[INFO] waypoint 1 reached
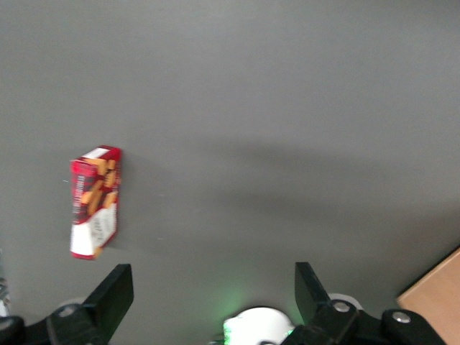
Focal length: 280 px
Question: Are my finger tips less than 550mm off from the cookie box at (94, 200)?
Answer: yes

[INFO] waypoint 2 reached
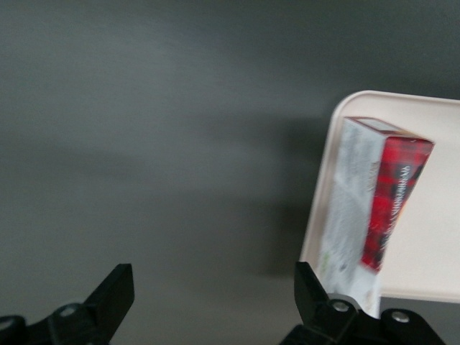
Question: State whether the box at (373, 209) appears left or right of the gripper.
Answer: right

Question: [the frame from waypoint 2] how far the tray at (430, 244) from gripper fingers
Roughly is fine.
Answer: about 347mm

